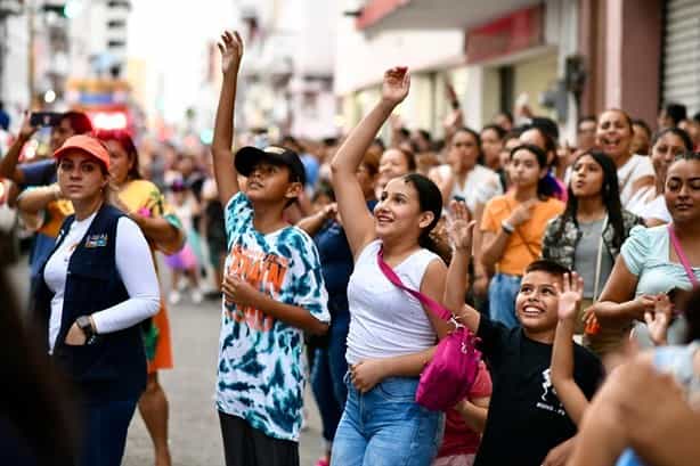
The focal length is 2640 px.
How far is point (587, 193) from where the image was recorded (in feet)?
47.3

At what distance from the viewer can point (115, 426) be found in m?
11.2

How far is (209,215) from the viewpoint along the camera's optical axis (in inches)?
1356

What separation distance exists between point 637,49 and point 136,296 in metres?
21.3

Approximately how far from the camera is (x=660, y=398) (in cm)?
509

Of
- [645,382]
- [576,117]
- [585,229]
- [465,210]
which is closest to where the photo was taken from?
[645,382]

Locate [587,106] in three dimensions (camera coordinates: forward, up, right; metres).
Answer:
(34.26, 1.64, 3.09)

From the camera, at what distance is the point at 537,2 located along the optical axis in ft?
130

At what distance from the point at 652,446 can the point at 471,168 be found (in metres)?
16.0

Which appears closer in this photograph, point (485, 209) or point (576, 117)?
point (485, 209)

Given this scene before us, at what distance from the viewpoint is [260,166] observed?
1125cm

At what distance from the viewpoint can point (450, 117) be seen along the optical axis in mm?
27988

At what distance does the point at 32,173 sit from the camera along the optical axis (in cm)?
1595

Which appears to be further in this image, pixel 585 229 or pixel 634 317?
pixel 585 229

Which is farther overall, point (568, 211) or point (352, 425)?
point (568, 211)

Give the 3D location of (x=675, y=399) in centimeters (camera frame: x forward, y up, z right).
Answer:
(509, -32, 63)

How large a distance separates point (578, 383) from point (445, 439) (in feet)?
6.47

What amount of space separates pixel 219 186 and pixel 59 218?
3612mm

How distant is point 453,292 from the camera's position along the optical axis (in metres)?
10.1

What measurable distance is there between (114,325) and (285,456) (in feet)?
3.10

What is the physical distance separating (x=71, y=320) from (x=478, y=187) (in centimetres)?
913

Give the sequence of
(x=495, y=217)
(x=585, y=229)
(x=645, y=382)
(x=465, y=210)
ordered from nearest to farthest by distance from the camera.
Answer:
(x=645, y=382), (x=465, y=210), (x=585, y=229), (x=495, y=217)

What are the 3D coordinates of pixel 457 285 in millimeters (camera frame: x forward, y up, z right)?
(10030, -200, 410)
